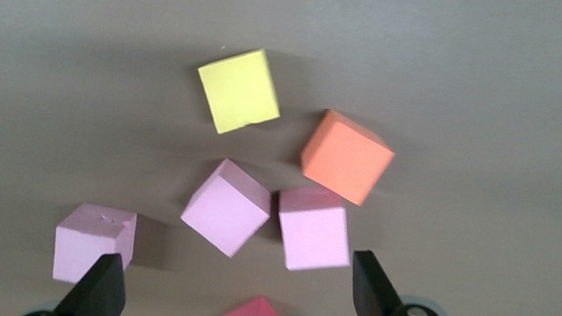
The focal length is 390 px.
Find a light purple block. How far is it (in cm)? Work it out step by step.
Location: (227, 209)
Endpoints: (205, 238), (253, 179)
Span in pixels = sqrt((253 - 205)**2 + (238 - 179)**2) = 76 px
Physical span ~ 7.7 cm
Depth = focal length * physical span / span in pixels = 390 * 7.7 / 76 = 39.5 cm
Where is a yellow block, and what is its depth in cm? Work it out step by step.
Location: (238, 83)
Endpoints: (230, 57), (249, 123)
Span in pixels = sqrt((249 - 230)**2 + (123 - 57)**2) = 69 px
Physical span ~ 6.1 cm
Depth = focal length * physical span / span in pixels = 390 * 6.1 / 69 = 34.5 cm
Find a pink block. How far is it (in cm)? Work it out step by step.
Location: (95, 229)
Endpoints: (56, 240), (132, 248)
Span in pixels = sqrt((132 - 56)**2 + (248 - 240)**2) = 76 px
Physical span ~ 7.8 cm
Depth = focal length * physical span / span in pixels = 390 * 7.8 / 76 = 40.0 cm
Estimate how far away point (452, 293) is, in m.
0.434
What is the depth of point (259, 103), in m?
0.351
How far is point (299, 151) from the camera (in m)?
0.417
